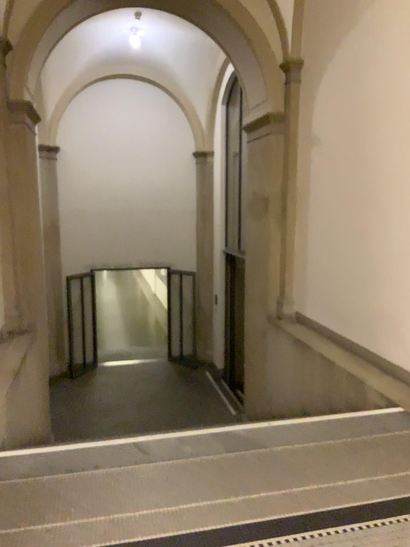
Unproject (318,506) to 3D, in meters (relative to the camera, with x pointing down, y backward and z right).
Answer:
(1.15, -2.26, 0.55)

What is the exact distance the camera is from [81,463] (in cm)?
262

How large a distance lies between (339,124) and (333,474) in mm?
3439

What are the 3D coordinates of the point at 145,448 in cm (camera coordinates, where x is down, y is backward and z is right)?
(106, -275, -36)

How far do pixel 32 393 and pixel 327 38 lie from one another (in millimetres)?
4654

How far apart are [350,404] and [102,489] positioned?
2545mm

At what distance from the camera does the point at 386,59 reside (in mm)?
3857

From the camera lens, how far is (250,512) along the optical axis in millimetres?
2211

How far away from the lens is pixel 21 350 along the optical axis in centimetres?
436

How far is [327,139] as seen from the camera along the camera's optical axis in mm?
4938

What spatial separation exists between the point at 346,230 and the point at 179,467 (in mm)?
2960

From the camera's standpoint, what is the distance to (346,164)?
179 inches

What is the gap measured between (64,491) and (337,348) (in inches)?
124

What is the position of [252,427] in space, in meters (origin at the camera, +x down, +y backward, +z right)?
(1.03, -3.04, 0.31)

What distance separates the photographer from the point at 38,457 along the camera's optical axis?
2664 mm

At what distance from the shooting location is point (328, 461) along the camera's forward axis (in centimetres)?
266

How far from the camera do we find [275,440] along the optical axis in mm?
2904
